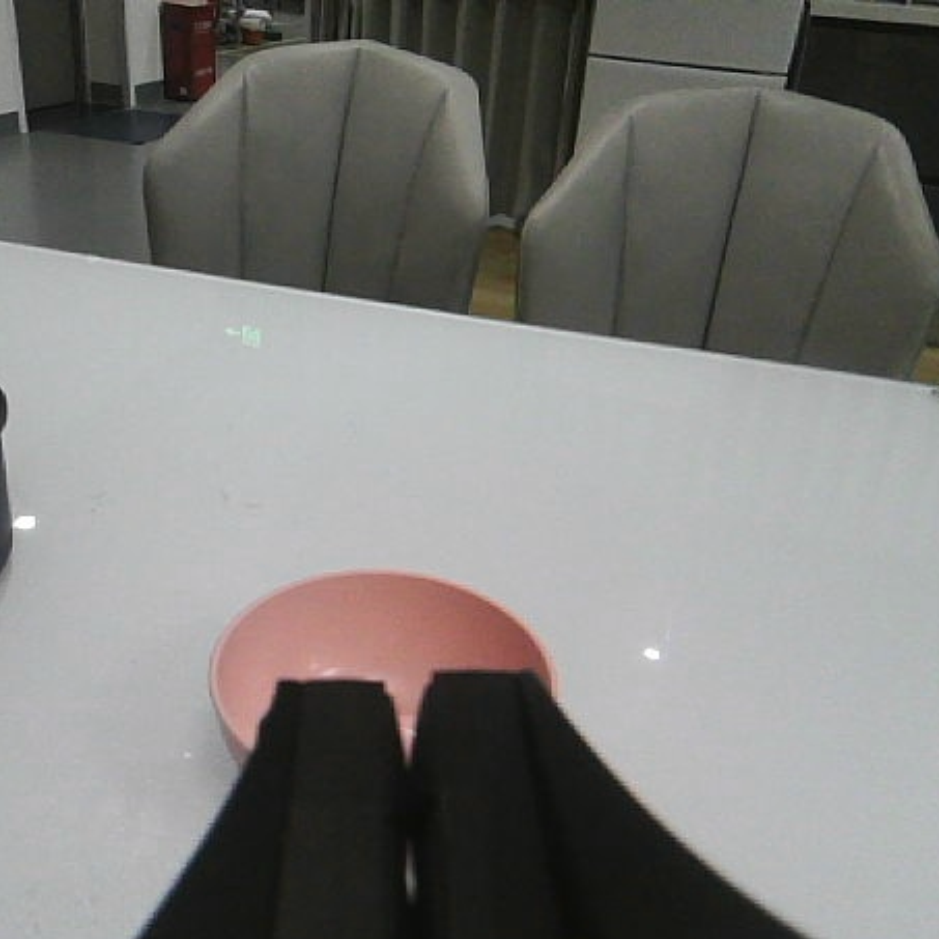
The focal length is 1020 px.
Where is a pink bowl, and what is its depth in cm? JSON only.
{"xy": [382, 627], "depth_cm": 46.2}
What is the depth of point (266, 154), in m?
1.414
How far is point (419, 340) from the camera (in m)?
0.884
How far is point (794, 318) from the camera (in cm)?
123.9
